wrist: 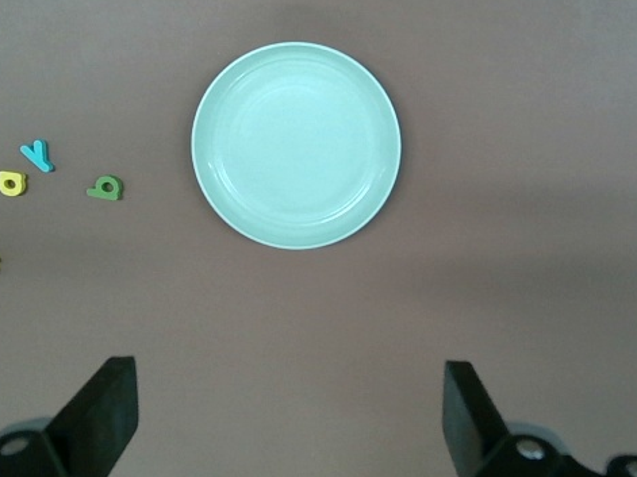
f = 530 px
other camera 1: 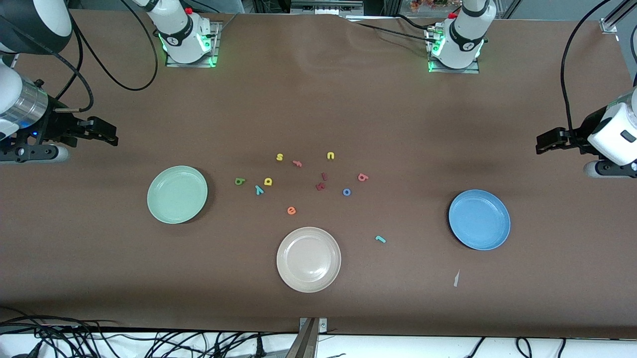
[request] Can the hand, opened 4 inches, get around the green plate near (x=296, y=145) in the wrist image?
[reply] No.
